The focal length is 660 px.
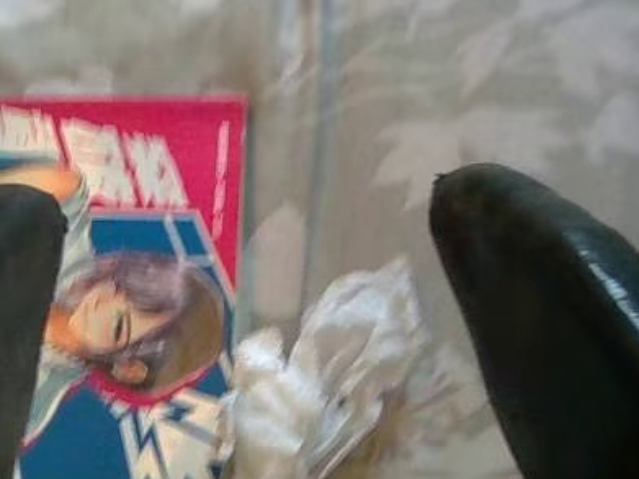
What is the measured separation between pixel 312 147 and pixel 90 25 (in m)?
0.115

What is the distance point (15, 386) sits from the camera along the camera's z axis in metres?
0.077

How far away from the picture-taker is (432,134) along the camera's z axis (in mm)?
250

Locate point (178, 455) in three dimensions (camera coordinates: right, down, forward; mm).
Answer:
(-40, 61, 186)

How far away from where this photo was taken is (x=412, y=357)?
211mm

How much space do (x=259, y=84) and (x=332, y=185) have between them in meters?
0.054

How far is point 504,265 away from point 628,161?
185mm

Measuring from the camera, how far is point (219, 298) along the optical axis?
0.689ft

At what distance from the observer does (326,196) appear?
23.5 cm

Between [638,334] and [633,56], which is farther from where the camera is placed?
[633,56]

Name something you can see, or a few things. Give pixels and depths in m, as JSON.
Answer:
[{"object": "comic book", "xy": [118, 319], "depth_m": 0.204}, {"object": "crumpled white wrapper", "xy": [312, 393], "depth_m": 0.202}]

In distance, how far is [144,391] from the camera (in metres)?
0.194

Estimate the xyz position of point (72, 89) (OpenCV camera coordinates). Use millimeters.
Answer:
(-99, -60, 257)

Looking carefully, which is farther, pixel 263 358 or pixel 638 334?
pixel 263 358

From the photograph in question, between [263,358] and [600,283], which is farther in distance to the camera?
[263,358]

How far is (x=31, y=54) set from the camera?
26.5cm

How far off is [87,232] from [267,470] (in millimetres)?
98

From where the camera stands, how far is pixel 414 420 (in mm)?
203
